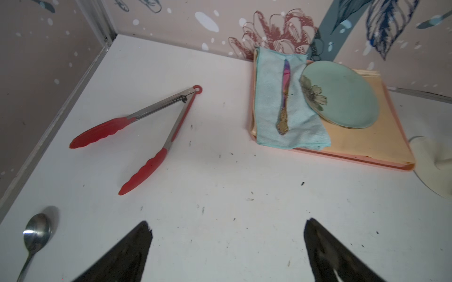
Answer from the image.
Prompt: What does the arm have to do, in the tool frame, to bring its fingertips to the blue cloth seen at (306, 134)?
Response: right 16.3 cm, then down 4.9 cm, then forward 22.3 cm

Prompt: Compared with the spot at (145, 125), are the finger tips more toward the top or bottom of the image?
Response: bottom

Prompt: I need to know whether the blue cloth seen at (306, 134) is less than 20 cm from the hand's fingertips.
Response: no

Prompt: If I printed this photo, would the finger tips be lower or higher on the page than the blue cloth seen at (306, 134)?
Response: lower

